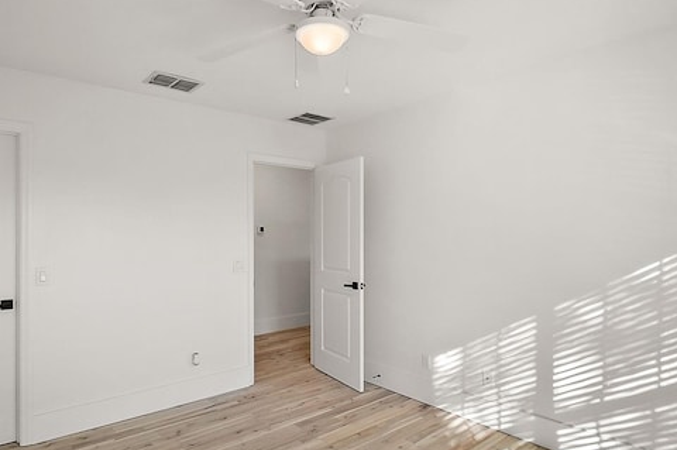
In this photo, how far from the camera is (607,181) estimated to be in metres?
2.70

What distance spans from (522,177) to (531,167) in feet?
0.28

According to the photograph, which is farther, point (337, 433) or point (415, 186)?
point (415, 186)

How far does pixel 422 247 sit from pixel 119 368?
2648 mm

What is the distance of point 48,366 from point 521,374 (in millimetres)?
3331

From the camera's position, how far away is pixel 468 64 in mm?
2941

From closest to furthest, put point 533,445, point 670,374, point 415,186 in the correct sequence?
point 670,374, point 533,445, point 415,186

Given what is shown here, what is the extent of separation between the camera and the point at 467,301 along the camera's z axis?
10.9 ft

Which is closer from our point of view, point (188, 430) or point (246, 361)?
point (188, 430)

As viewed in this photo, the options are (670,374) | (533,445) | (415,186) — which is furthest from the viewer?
(415,186)

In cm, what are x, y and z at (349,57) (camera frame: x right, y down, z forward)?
(6, -106, 273)

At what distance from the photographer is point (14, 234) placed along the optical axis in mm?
2720

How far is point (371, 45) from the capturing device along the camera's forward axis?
8.46ft

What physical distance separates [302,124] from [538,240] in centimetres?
244

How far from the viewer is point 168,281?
11.0ft

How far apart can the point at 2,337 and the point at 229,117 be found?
244cm

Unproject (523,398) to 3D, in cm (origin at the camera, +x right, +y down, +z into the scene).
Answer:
(129, 122, 298)

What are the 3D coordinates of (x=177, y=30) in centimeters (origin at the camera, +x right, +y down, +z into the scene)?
(-90, -107, 230)

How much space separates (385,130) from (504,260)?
1596 millimetres

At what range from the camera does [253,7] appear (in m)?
2.10

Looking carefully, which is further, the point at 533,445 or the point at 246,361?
the point at 246,361

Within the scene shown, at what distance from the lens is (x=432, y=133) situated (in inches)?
142

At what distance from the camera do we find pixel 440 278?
3511mm
